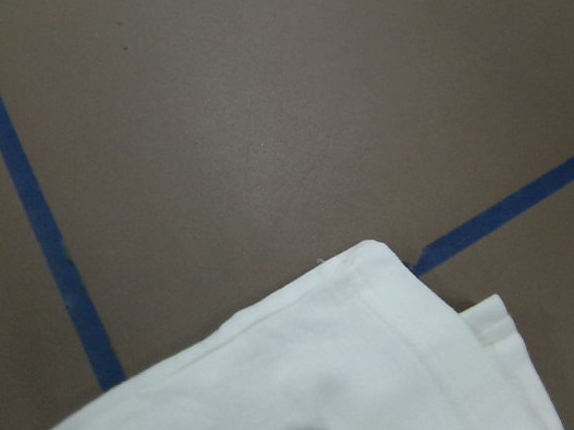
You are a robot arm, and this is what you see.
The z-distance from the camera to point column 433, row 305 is 0.184 meters.
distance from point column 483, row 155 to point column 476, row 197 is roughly 0.025 meters
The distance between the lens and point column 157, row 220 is 0.211 meters.
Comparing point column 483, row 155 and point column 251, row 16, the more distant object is point column 251, row 16.
